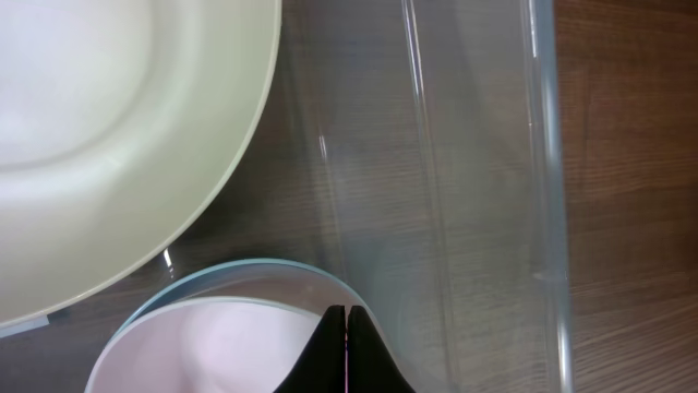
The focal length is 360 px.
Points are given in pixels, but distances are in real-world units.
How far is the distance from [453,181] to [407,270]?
6.4 cm

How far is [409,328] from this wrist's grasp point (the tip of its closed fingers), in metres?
0.15

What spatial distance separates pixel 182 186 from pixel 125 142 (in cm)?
4.3

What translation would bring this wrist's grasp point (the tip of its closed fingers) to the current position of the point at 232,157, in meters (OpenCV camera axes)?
(-0.038, -0.047, 0.023)

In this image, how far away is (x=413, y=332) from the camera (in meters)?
0.23

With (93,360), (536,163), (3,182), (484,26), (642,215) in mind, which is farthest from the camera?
(642,215)

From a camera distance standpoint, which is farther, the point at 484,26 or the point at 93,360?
the point at 484,26

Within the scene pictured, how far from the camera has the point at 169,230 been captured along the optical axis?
0.12 meters

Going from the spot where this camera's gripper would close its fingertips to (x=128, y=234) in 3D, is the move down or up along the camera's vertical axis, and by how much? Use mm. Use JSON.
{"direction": "up", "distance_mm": 21}

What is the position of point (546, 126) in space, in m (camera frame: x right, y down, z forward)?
(0.141, -0.051, 0.251)

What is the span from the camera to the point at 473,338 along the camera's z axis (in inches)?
9.77

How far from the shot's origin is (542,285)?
265 millimetres

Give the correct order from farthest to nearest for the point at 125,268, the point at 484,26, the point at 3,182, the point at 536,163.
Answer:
the point at 536,163 → the point at 484,26 → the point at 3,182 → the point at 125,268

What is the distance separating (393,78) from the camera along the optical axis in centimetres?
21.0

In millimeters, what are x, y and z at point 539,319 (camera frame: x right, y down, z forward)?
(144, 92, 267)

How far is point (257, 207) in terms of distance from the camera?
191 millimetres

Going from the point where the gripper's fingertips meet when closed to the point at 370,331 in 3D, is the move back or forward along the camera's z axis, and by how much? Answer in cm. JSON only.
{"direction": "back", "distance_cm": 1.9}

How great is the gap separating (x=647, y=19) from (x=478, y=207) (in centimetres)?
21.0

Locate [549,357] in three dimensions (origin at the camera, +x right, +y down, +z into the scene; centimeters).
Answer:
(15.6, 12.5, 27.4)

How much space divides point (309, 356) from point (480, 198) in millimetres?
200

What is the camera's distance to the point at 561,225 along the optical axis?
0.27 metres

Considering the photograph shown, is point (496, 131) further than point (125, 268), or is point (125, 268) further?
point (496, 131)

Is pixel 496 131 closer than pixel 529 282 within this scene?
Yes

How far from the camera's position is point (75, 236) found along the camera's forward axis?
13.1cm

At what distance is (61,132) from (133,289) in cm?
8.0

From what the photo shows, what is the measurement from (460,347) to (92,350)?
21.8 centimetres

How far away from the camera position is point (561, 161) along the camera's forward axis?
0.26m
